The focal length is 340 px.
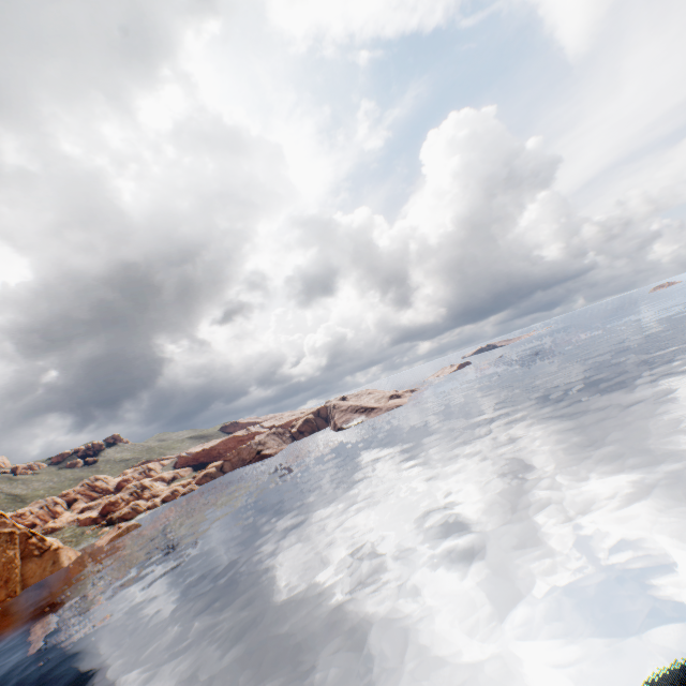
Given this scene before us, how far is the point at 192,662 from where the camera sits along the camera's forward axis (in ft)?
90.3

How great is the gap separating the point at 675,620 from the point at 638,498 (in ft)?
40.6

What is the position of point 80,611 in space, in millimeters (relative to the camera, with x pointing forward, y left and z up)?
(47000, 35911, -36792)

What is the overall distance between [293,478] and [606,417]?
6100 cm

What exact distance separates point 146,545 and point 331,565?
54786mm

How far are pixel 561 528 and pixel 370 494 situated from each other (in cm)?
2778

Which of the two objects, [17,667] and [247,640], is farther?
[17,667]

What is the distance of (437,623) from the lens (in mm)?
22328

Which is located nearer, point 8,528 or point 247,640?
point 247,640

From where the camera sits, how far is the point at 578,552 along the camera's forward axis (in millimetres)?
23891

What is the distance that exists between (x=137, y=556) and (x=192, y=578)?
2785 cm

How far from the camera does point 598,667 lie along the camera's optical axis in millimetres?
16234

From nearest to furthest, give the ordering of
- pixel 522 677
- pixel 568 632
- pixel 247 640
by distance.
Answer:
pixel 522 677
pixel 568 632
pixel 247 640

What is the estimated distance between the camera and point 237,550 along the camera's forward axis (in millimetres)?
47906

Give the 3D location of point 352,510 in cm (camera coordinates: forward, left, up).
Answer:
(4669, -124, -2283)

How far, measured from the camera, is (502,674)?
57.5 feet

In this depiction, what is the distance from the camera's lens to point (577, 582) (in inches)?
844

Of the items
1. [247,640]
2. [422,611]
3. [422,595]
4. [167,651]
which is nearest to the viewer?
[422,611]

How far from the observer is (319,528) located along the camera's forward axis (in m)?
44.7

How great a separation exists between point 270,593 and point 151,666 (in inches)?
417

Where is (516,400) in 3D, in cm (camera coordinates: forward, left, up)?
(7419, -3744, -1240)

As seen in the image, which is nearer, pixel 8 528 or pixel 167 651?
pixel 167 651

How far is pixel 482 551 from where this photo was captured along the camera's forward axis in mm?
27844
